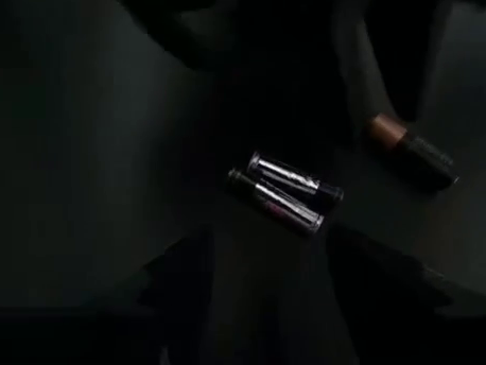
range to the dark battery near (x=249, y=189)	14.8 centimetres
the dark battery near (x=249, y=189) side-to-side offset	Left by 0.5 centimetres
